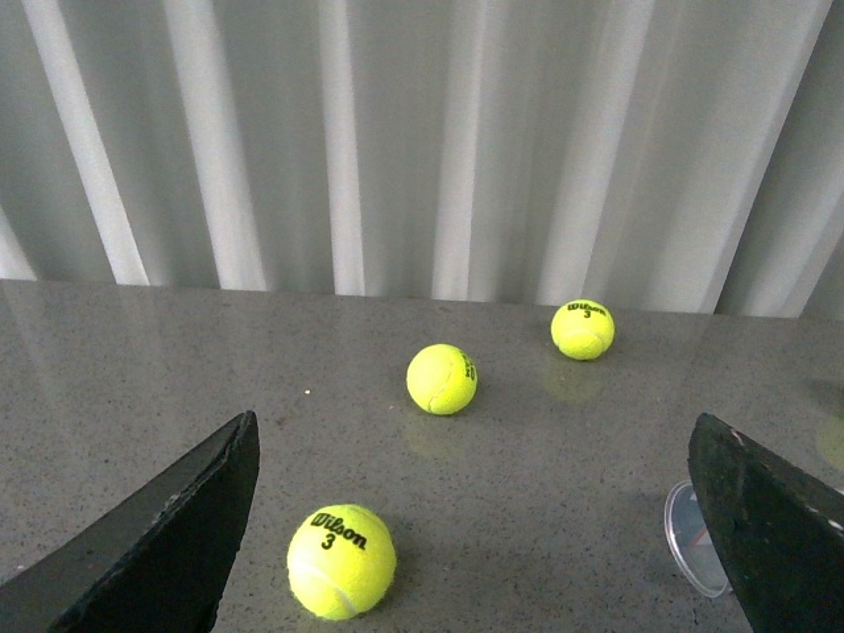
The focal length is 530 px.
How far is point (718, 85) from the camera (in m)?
0.57
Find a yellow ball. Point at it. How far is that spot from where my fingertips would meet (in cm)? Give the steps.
Where the fingertips would meet: pixel (467, 435), depth ≈ 10.2 cm
Yellow ball: pixel (340, 554), depth ≈ 31.3 cm
Forward = object depth − fingertip depth = 31.3 − 10.2 = 21.1 cm
Right of the fingertips ≈ -5.7 cm
Down from the fingertips ≈ 11.6 cm
Distance = √(forward² + right² + down²) = √(21.1² + (-5.7)² + 11.6²) = 24.7 cm
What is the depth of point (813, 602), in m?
0.07
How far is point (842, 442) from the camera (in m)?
0.51
